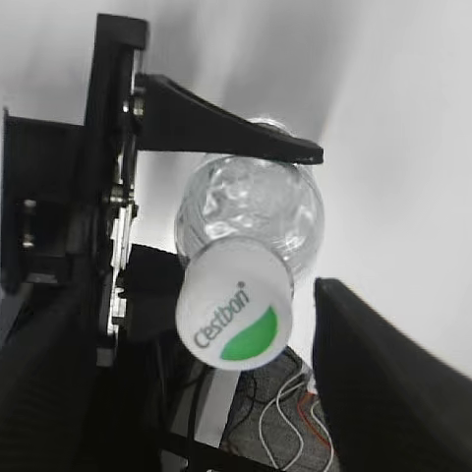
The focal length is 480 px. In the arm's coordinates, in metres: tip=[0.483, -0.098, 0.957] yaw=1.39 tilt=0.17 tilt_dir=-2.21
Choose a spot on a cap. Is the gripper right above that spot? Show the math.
Cap: pixel (236, 308)
Spot straight below the gripper: (205, 313)
Offset right in the image ≈ 0.008 m
Offset up in the image ≈ 0.001 m
Image right, in the arm's axes = (cos(yaw), sin(yaw)) = (cos(1.39), sin(1.39)) = (0.180, 0.984)
Image up, in the arm's axes = (-sin(yaw), cos(yaw)) = (-0.984, 0.180)
Move = offset right × image right + offset up × image up = 0.008 × (0.180, 0.984) + 0.001 × (-0.984, 0.180) = (0.000, 0.008) m
Goal = tip + move = (0.483, -0.098) + (0.000, 0.008) = (0.483, -0.090) m
Distance to move = √(0.000² + 0.008²) = 0.008 m
Lined up (within 0.02 m)? 0.008 < 0.02, so yes
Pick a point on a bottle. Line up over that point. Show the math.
Bottle: pixel (251, 210)
Spot straight below the gripper: (205, 313)
Offset right in the image ≈ 0.009 m
Offset up in the image ≈ 0.006 m
Image right, in the arm's axes = (cos(yaw), sin(yaw)) = (cos(1.39), sin(1.39)) = (0.180, 0.984)
Image up, in the arm's axes = (-sin(yaw), cos(yaw)) = (-0.984, 0.180)
Move = offset right × image right + offset up × image up = 0.009 × (0.180, 0.984) + 0.006 × (-0.984, 0.180) = (-0.004, 0.010) m
Goal = tip + move = (0.483, -0.098) + (-0.004, 0.010) = (0.479, -0.088) m
Distance to move = √((-0.004)² + 0.010²) = 0.011 m
Already lined up (within 0.02 m)? 0.011 < 0.02, so yes
